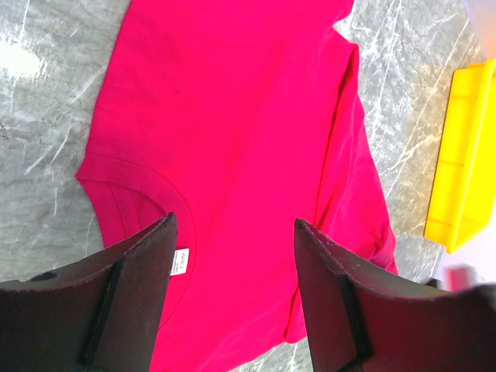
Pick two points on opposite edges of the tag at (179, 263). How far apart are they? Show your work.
True size ≈ 2.4 cm
Endpoints: (177, 274), (182, 249)
Size in the image = √((182 - 177)² + (274 - 249)²) = 25 px
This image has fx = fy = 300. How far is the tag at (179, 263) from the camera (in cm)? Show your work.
Depth = focal length · true size / size in the image = 300 · 2.4 / 25 = 28.8 cm
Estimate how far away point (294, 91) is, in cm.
30.5
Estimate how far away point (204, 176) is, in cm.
27.3
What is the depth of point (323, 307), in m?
0.093
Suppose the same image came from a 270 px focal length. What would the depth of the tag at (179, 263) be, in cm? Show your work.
Depth = focal length · true size / size in the image = 270 · 2.4 / 25 = 25.9 cm
